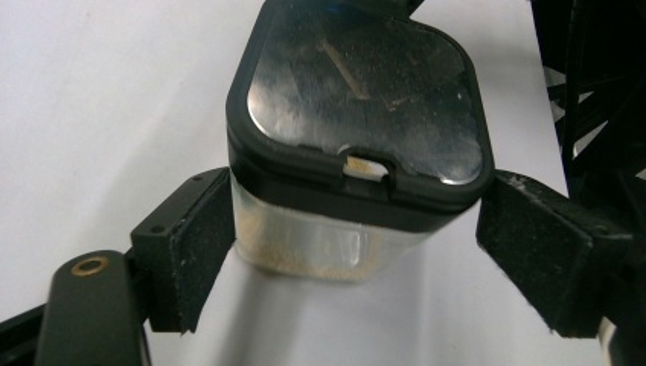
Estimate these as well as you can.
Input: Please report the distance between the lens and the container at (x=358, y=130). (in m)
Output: about 0.092 m
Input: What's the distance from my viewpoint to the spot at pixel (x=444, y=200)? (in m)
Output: about 0.089 m
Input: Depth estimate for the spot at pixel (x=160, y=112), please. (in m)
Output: about 0.178 m
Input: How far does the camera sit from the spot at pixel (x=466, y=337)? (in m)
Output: about 0.157 m
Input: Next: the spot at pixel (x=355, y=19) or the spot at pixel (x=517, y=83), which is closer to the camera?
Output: the spot at pixel (x=355, y=19)
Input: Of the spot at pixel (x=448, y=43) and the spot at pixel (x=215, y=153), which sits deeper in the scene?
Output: the spot at pixel (x=215, y=153)
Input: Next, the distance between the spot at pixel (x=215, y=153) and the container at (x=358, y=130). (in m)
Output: about 0.105 m
